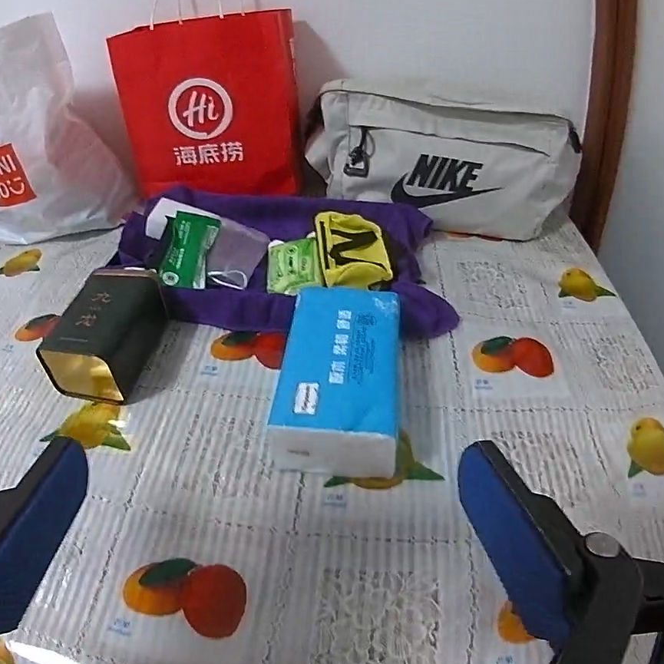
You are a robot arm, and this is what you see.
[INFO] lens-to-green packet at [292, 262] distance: 485 millimeters
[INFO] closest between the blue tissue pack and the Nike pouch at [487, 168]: the blue tissue pack
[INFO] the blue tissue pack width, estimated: 86 millimeters
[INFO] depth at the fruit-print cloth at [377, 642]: 230 millimeters
